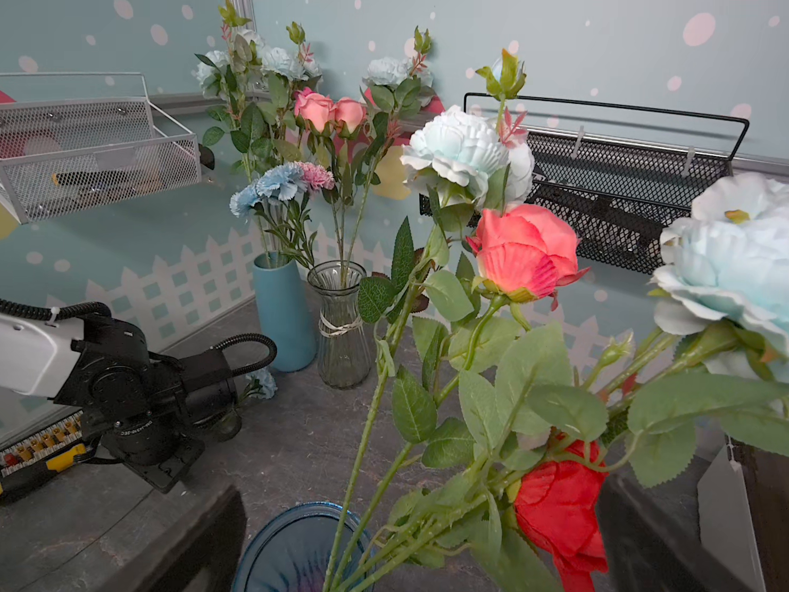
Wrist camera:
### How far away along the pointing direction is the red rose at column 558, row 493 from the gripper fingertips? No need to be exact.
58 mm

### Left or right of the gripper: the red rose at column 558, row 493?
Right

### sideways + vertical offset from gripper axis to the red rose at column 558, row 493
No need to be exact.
Right by 70 mm, down by 67 mm

